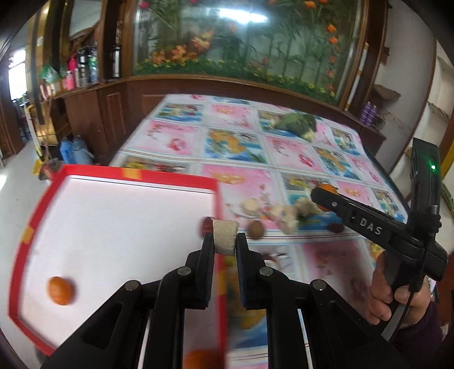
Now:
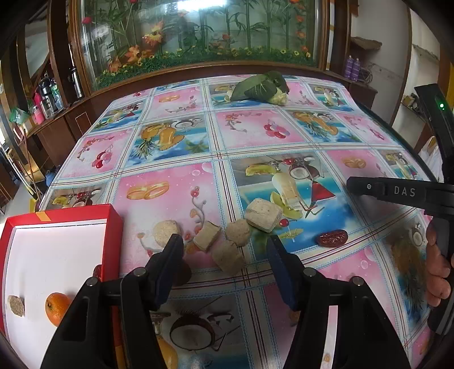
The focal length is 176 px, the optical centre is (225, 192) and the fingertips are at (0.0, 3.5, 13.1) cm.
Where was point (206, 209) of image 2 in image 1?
[270, 198]
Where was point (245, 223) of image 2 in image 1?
[295, 208]
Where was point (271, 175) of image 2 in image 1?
[304, 187]
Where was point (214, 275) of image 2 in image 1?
[277, 233]
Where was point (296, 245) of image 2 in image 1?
[317, 227]
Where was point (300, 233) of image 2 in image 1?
[319, 222]
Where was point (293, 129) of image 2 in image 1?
[316, 162]
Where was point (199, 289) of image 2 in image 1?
[268, 239]
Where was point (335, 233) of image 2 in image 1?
[338, 225]
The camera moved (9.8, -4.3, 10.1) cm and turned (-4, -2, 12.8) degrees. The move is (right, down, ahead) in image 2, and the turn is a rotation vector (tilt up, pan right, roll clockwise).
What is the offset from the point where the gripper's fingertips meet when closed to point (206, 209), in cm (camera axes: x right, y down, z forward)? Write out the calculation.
Same point in image 1: (270, 198)
Lens distortion: small
Corrected for the turn = (270, 198) rotated by (4, 2, -12.8) degrees = (275, 175)
Parallax in x = 275 - 206 = 69 px
Pixels from centre = 275 - 225 = 50 px
Depth = (focal length * move right - pixels from centre * move ahead) / parallax = (176 * 9.8 - 50 * 10.1) / 69 = (1724.8 - 505) / 69 = 1219.8 / 69 = 17.7 cm
Right of the camera = (x - centre x) * depth / focal length = (206 - 225) * 17.7 / 176 = -1.9 cm
Down from the camera = (y - centre y) * depth / focal length = (209 - 192) * 17.7 / 176 = 1.7 cm
Offset = (right, down, depth) - fingertips = (-1.9, 1.7, 17.7) - (0.0, 3.5, 13.1) = (-1.9, -1.8, 4.6) cm
Between the fingers? no
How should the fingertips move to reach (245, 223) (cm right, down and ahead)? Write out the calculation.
Same point in image 1: (295, 208)
Lens distortion: too large to triangulate
Depth: about 14.1 cm
Right of the camera = (x - centre x) * depth / focal length = (245 - 225) * 14.1 / 176 = 1.6 cm
Down from the camera = (y - centre y) * depth / focal length = (223 - 192) * 14.1 / 176 = 2.5 cm
Offset = (right, down, depth) - fingertips = (1.6, 2.5, 14.1) - (0.0, 3.5, 13.1) = (1.6, -1.0, 1.0) cm
Between the fingers? maybe
